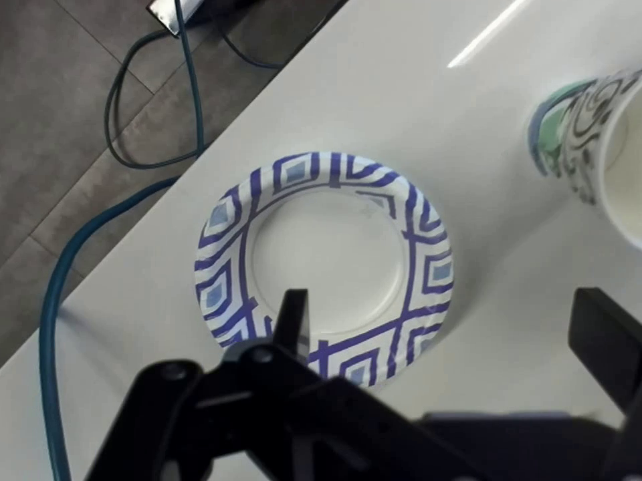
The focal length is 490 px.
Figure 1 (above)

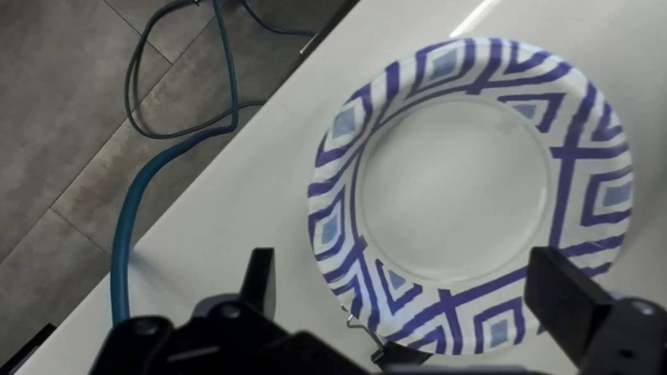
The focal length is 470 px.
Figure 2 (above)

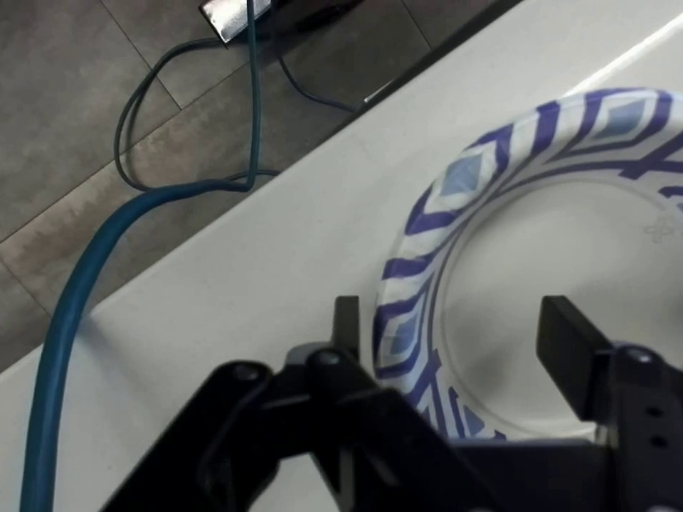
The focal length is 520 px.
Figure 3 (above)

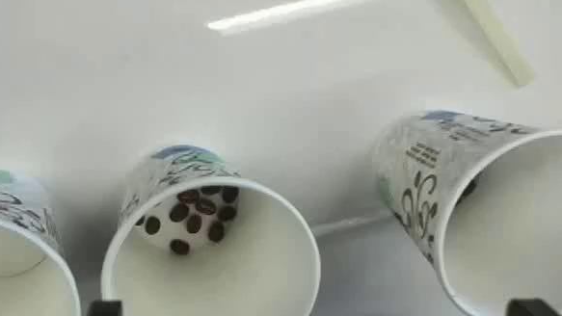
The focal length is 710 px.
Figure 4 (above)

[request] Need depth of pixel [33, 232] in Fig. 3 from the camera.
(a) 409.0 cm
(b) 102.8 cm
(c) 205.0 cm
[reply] b
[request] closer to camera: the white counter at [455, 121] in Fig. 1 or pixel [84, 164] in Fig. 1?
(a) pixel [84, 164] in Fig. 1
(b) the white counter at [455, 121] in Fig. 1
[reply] b
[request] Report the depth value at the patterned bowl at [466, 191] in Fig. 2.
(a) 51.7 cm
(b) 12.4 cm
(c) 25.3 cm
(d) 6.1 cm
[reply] c
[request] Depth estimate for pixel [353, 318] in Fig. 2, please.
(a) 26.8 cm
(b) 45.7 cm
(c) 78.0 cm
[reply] a
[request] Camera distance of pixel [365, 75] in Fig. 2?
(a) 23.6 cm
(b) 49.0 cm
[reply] a
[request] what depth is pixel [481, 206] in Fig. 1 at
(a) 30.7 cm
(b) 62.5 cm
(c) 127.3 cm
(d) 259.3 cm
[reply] a
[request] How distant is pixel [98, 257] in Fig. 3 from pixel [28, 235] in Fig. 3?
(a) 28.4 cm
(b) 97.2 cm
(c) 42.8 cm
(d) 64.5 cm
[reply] b
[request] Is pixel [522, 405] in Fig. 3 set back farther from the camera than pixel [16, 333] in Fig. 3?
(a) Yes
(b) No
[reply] b
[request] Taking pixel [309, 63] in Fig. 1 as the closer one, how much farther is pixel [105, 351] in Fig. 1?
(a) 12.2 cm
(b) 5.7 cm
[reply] b
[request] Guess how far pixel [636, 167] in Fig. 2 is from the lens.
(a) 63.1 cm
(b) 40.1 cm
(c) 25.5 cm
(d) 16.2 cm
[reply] c
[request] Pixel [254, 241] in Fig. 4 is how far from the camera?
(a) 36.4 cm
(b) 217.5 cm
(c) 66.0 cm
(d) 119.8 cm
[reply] a
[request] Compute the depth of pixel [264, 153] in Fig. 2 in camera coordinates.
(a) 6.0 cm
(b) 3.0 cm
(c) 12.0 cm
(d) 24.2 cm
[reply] d
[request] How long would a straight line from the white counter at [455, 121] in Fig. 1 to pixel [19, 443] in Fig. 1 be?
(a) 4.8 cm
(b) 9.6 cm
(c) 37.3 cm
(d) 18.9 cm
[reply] c
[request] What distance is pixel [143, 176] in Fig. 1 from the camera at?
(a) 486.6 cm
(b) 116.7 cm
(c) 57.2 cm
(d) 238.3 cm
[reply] b
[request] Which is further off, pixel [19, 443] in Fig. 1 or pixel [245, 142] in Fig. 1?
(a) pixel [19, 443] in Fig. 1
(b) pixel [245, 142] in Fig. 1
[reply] a
